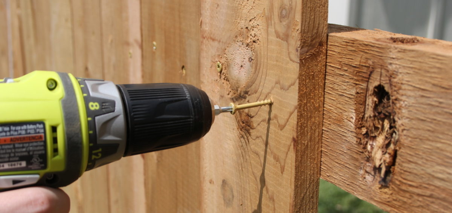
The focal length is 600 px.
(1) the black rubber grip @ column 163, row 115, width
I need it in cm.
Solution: approx. 4.5cm
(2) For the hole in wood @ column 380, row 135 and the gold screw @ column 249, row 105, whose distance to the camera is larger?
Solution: the gold screw
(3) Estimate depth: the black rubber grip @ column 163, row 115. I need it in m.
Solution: approx. 0.420m
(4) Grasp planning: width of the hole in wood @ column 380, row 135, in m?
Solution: approx. 0.023m
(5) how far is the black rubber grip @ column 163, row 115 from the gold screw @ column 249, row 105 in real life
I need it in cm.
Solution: approx. 6.1cm
